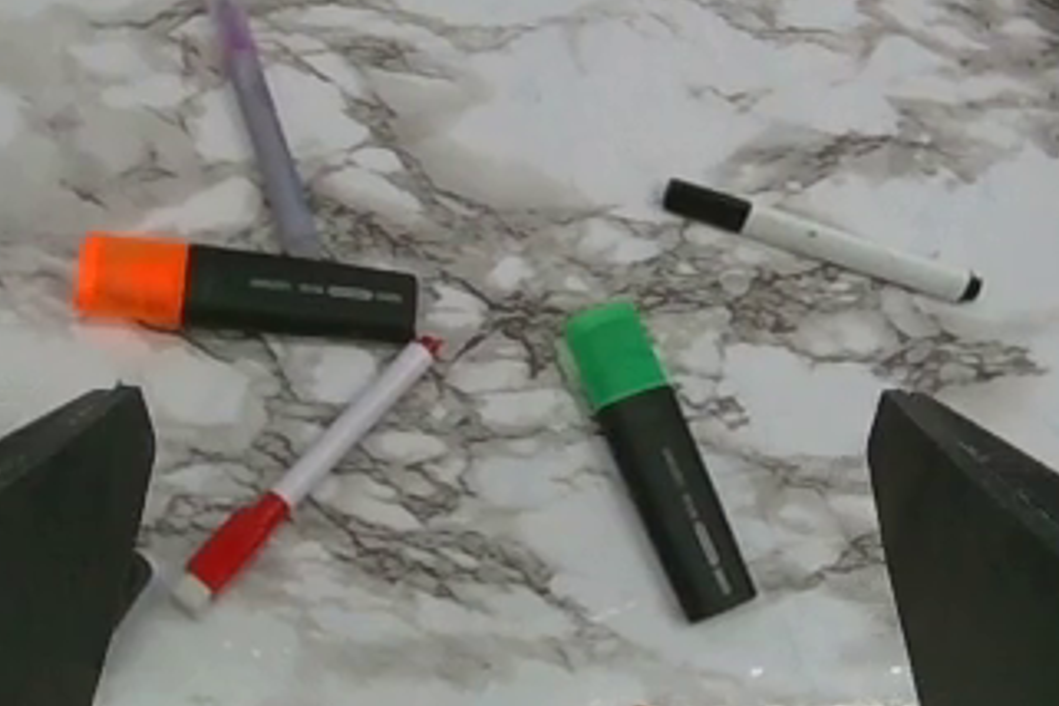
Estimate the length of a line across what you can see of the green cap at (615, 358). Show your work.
Real size ~ 2.9 cm
Opposite edges: (596, 309), (628, 392)
Apparent size = sqrt((628 - 596)**2 + (392 - 309)**2) = 89 px
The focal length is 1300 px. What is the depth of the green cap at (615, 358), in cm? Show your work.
Distance = focal length * real size / apparent size = 1300 * 2.9 / 89 = 42.4 cm
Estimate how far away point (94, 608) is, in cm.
13.4
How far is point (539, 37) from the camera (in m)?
0.493
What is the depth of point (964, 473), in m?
0.117
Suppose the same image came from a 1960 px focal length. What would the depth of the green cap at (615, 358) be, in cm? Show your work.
Distance = focal length * real size / apparent size = 1960 * 2.9 / 89 = 63.9 cm
